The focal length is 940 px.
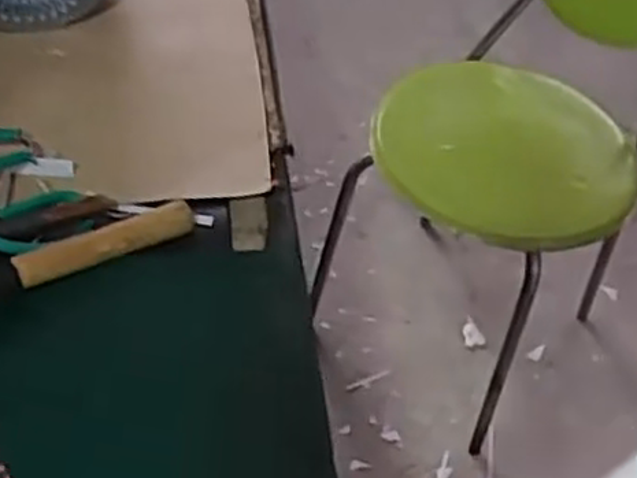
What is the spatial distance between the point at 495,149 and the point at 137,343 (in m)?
0.752

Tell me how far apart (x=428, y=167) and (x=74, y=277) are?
26.48 inches

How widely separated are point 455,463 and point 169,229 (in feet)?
2.999

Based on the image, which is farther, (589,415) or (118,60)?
(589,415)

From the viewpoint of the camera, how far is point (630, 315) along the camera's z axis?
1696mm

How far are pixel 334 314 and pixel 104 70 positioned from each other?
2.852 feet

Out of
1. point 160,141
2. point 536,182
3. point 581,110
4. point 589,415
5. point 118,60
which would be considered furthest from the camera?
point 589,415

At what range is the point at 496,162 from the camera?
1.236 meters

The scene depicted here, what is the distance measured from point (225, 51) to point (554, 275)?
983 mm

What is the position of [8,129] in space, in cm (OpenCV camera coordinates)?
(-24.1, -8.6, 71.9)

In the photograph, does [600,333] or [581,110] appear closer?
[581,110]

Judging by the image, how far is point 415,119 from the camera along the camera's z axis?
1265 mm

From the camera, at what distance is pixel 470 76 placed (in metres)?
1.343

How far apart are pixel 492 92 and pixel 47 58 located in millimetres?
702

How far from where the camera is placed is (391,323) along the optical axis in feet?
5.302

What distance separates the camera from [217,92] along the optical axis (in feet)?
2.635

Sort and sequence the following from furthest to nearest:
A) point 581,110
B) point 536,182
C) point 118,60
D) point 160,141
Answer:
point 581,110
point 536,182
point 118,60
point 160,141

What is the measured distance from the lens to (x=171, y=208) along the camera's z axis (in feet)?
2.188

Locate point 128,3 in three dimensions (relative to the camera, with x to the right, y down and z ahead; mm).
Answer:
(-182, -225, 890)

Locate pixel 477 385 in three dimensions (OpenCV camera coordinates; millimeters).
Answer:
(257, 238, 1537)

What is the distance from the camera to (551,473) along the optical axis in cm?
146.1

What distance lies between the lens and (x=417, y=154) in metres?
1.226

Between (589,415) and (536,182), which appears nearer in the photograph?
(536,182)
